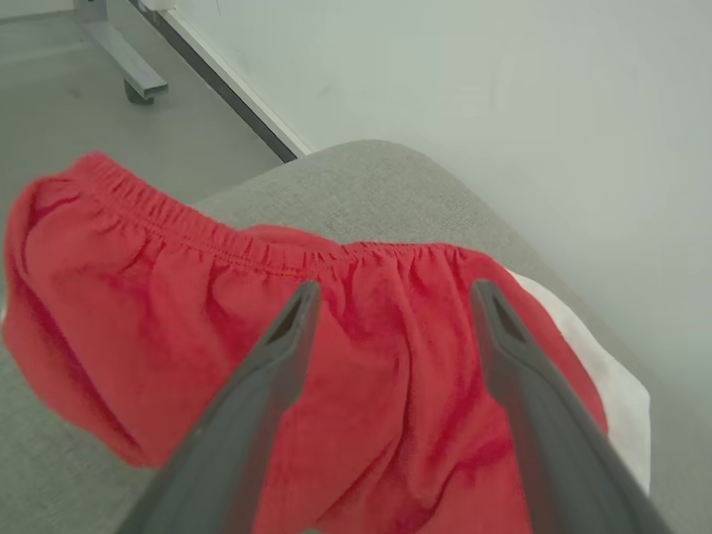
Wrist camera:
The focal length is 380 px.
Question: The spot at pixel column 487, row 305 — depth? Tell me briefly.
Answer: The camera is 0.092 metres from the spot at pixel column 487, row 305.

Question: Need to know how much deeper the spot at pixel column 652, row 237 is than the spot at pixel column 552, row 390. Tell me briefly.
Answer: Close to 0.296 metres.

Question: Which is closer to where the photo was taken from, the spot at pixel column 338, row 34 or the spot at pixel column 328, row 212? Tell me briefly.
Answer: That would be the spot at pixel column 328, row 212.

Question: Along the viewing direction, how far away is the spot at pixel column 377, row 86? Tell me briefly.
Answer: Somewhere near 0.472 metres.

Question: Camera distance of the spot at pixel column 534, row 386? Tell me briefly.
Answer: About 0.070 metres.

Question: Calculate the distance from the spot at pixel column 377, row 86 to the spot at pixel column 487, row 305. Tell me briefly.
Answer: ~0.447 metres

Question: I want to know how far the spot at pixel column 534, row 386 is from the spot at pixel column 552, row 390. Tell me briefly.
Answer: 0.003 metres

